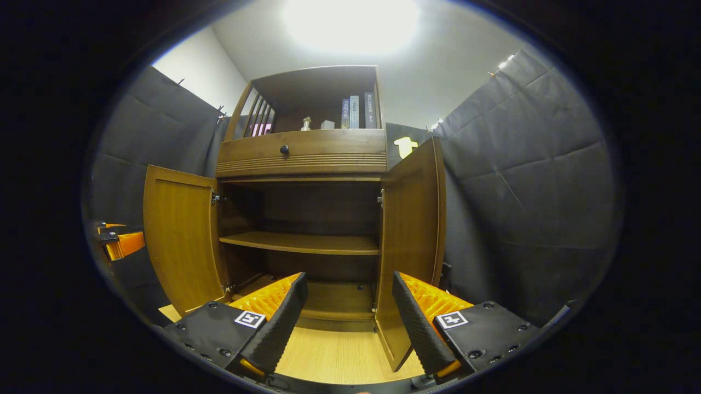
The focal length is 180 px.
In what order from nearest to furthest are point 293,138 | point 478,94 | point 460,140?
point 293,138 < point 478,94 < point 460,140

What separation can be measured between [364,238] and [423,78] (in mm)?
1802

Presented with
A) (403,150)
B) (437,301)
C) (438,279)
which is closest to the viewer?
(437,301)

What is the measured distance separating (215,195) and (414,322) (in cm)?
62.5

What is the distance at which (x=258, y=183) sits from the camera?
1.664 ft

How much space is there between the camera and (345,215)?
0.786 meters

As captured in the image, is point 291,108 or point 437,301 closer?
point 437,301

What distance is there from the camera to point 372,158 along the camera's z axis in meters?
0.452

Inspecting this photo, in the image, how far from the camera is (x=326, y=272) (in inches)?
32.10

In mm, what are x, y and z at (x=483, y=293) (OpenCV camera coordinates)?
(712, 569, 619)

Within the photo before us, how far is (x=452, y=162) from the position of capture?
105.2 cm

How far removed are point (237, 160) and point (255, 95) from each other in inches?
21.65

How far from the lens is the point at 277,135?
1.537 ft

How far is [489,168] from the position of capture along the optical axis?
67.6cm

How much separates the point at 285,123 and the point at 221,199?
0.594 meters

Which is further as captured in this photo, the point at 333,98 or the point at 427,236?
the point at 333,98

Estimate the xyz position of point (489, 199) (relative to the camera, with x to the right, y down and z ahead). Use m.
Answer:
(0.696, -0.009, 0.689)

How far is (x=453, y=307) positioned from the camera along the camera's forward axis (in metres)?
0.074

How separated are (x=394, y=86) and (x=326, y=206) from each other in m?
1.454

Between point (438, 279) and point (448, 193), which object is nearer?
point (438, 279)

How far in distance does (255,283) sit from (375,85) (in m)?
1.115

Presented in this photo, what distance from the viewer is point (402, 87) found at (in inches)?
51.20

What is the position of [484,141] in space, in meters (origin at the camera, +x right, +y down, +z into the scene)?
(0.715, -0.365, 0.694)
